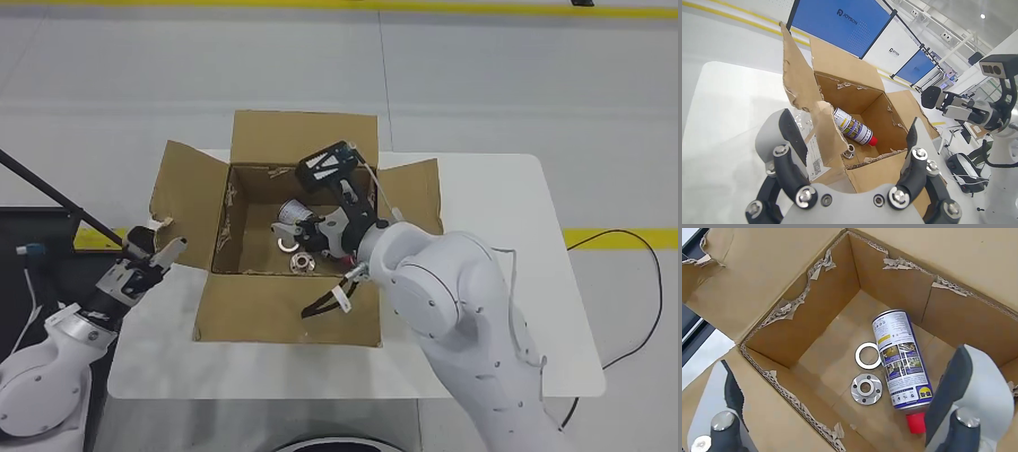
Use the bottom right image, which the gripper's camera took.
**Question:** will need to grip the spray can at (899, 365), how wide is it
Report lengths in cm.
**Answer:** The true width of the spray can at (899, 365) is 6.2cm.

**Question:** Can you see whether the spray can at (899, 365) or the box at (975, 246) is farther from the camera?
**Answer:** From the camera's viewpoint, the farther of the spray can at (899, 365) and the box at (975, 246) is the spray can.

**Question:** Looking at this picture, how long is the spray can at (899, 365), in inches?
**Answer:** From one end to the other, the spray can at (899, 365) is roughly 7.5in.

